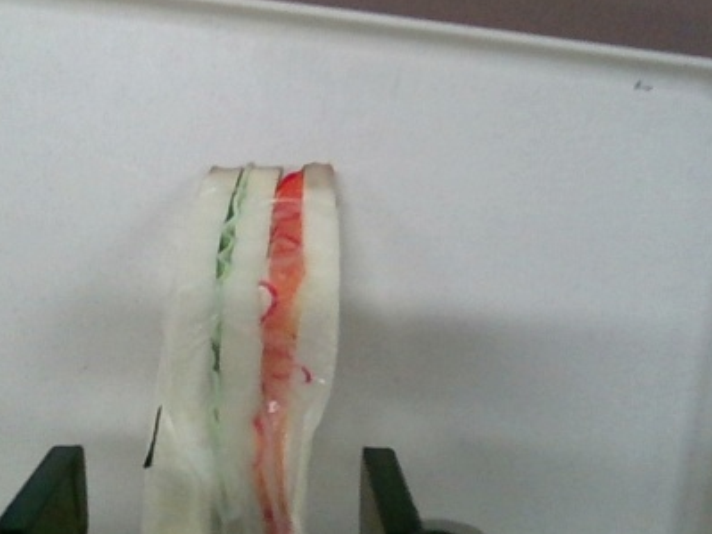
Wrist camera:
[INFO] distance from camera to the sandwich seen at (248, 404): 18.5 cm
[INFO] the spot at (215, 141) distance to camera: 24.4 cm
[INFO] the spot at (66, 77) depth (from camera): 23.5 cm
